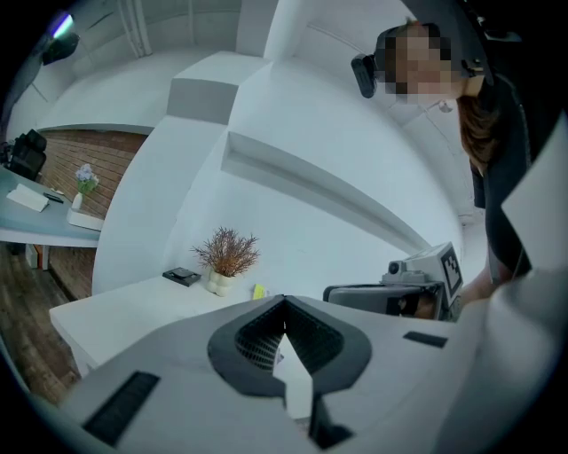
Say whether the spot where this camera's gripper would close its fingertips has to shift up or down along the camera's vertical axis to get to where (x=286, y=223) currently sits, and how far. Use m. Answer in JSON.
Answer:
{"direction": "up", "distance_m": 0.082}

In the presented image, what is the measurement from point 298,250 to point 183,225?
58.8 cm

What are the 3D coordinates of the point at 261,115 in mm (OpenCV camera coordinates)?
(-124, -640, 616)

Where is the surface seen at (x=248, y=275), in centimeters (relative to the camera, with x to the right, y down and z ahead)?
(-18.3, 24.1, 66.2)

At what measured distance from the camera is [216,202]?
664 mm

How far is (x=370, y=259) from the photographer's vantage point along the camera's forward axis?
2.836ft

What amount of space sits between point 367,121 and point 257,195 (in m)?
1.170

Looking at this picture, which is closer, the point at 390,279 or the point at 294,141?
the point at 390,279

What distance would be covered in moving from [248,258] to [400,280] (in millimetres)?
466

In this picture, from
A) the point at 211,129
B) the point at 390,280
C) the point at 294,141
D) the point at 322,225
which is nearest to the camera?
the point at 390,280

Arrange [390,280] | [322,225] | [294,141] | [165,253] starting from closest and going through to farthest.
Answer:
1. [390,280]
2. [165,253]
3. [294,141]
4. [322,225]

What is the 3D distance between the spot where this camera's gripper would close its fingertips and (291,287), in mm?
661

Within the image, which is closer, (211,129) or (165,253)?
(165,253)

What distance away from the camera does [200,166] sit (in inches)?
18.90

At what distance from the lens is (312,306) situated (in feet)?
0.286

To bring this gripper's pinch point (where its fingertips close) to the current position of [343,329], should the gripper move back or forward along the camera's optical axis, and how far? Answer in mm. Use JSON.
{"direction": "back", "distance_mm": 59}

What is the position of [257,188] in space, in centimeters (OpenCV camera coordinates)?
(-14.3, -22.8, 72.5)

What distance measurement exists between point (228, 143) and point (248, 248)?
1.951 ft

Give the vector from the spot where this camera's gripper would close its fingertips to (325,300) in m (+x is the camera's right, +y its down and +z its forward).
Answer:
(0.035, 0.019, 0.014)

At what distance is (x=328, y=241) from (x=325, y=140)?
2.019ft

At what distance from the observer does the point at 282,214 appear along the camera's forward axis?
2.439 feet

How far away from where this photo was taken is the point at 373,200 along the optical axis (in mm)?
754

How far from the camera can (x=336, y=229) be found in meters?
0.818

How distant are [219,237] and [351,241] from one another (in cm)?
78.9

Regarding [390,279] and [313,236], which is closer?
[390,279]

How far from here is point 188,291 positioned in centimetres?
38.0

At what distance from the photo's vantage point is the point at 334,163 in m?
0.688
